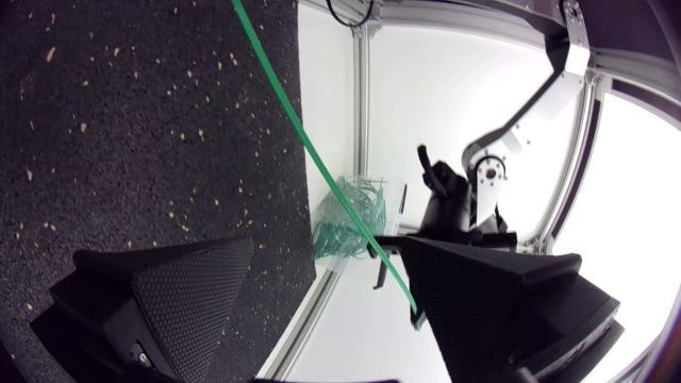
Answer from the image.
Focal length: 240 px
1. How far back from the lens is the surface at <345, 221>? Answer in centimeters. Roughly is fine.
48 cm from the camera.
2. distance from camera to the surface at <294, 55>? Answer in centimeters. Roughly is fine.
Roughly 32 cm.
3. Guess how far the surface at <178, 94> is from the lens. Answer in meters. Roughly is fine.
0.17 m from the camera.
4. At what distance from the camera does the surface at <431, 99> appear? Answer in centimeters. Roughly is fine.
About 64 cm from the camera.
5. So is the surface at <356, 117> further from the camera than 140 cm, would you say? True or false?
false
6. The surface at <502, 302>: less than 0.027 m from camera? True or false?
false
